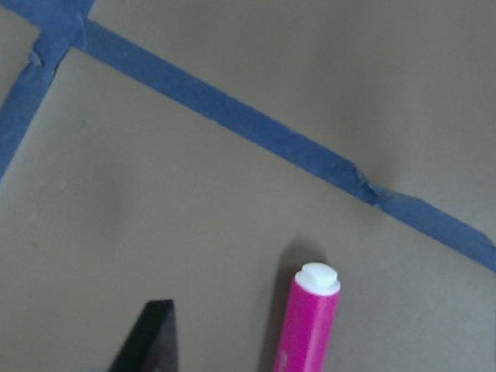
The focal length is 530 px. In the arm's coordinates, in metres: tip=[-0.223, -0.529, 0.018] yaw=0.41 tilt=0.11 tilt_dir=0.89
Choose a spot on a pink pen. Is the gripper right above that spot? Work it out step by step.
Pink pen: pixel (316, 285)
Going straight down, the gripper lands at: (325, 289)
Error right in the picture: about -0.004 m
Error up in the picture: about 0.002 m
Picture right, in the arm's axes = (cos(yaw), sin(yaw)) = (cos(0.41), sin(0.41)) = (0.917, 0.399)
Picture up, in the arm's axes = (-sin(yaw), cos(yaw)) = (-0.399, 0.917)
Move = error right * picture right + error up * picture up = -0.004 * (0.917, 0.399) + 0.002 * (-0.399, 0.917) = (-0.004, 0.000) m
New position = tip + move = (-0.223, -0.529) + (-0.004, 0.000) = (-0.227, -0.529) m
Length of the move = sqrt((-0.004)^2 + 0.000^2) = 0.004 m
Lined up (within 0.02 m)? 0.004 < 0.02, so yes
